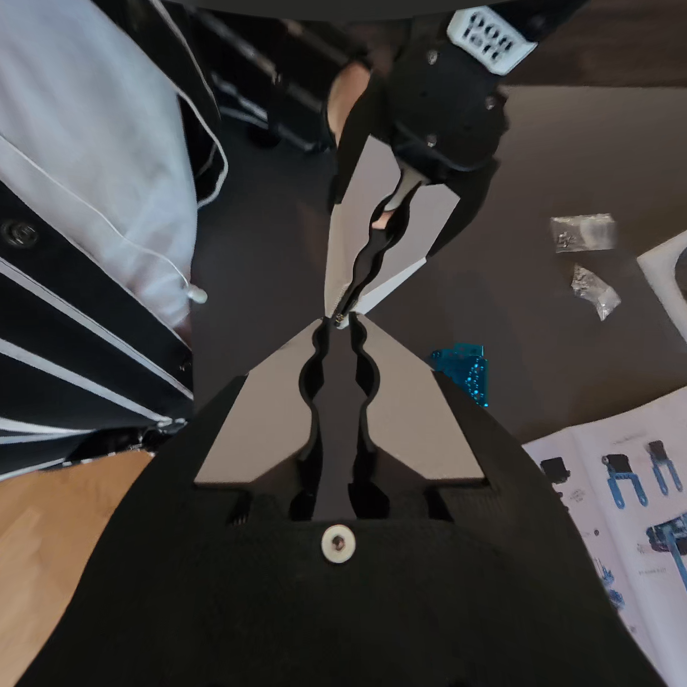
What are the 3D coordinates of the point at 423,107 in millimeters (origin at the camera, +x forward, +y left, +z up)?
(155, -43, 127)

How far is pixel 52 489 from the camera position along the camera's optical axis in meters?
1.12

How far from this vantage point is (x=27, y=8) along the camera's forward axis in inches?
5.70

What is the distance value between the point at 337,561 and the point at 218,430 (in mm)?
43

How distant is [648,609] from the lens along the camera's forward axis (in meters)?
0.26

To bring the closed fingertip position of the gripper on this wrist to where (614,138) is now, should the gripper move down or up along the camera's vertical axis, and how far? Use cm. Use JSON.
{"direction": "up", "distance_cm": 22.7}

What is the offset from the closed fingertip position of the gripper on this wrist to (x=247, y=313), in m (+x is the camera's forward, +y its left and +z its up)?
(0.119, 0.089, 0.015)

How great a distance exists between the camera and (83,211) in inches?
7.04

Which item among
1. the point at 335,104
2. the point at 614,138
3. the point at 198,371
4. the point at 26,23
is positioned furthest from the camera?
the point at 614,138

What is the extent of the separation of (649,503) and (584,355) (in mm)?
144

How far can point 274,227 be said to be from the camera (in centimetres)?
28.7

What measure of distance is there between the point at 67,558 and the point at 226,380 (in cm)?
148.5

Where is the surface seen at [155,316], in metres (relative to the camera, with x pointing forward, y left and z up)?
(0.232, 0.151, 0.022)

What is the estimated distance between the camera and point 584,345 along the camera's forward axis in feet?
0.98

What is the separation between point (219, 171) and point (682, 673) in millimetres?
597

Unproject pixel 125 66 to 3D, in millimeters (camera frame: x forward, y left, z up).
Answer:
(175, 132, 168)

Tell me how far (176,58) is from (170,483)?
228 millimetres

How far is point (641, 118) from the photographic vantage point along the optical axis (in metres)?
0.34

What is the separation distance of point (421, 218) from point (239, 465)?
155 millimetres

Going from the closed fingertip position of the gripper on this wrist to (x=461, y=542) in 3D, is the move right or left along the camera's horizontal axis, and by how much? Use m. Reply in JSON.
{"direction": "right", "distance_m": 0.022}

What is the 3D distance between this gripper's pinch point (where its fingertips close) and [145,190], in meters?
0.18

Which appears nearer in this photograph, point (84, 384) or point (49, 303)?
point (49, 303)

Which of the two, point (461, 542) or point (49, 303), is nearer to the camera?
point (461, 542)

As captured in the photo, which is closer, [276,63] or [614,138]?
[276,63]

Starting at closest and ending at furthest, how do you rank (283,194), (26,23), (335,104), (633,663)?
(633,663) < (26,23) < (335,104) < (283,194)

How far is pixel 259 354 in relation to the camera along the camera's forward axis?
268mm

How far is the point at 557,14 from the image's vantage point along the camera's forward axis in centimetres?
11.1
